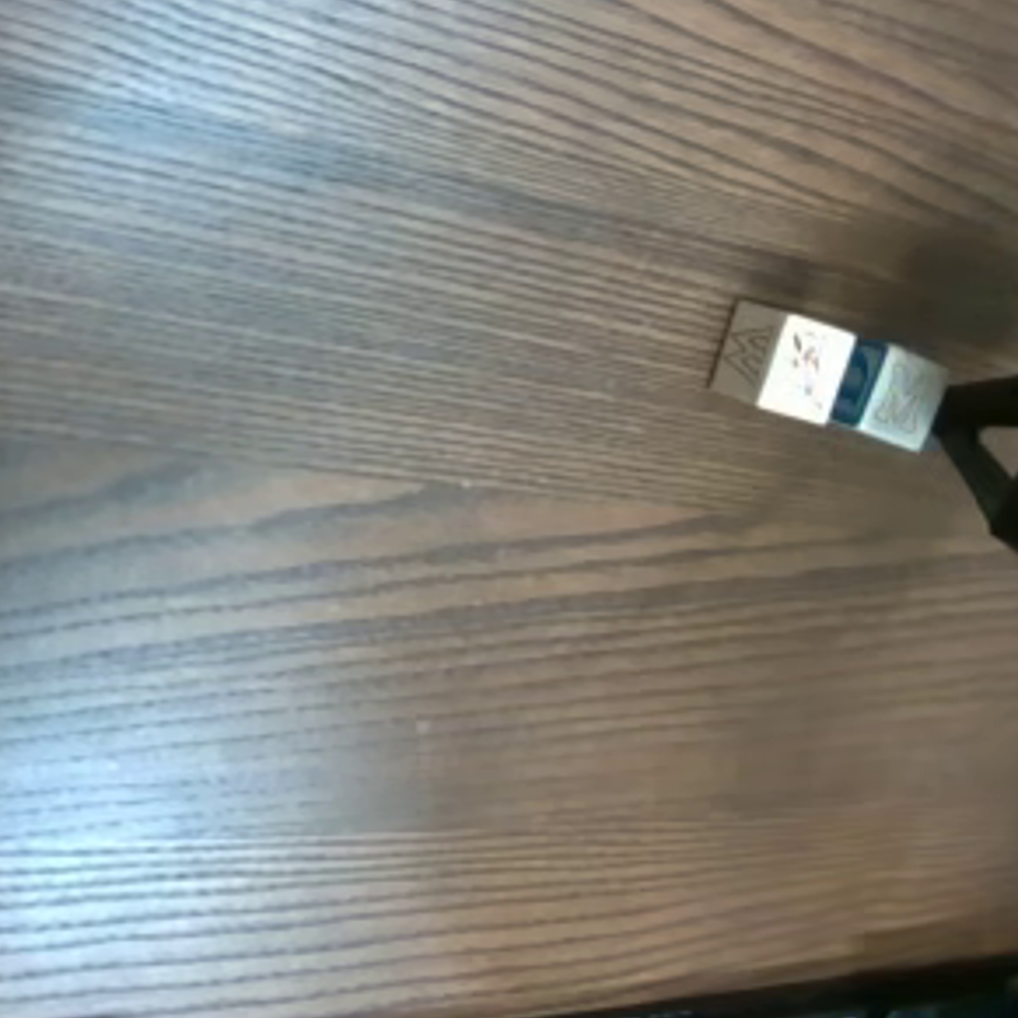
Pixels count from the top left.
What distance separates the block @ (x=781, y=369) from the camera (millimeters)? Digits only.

352

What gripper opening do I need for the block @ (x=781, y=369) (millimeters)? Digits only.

38

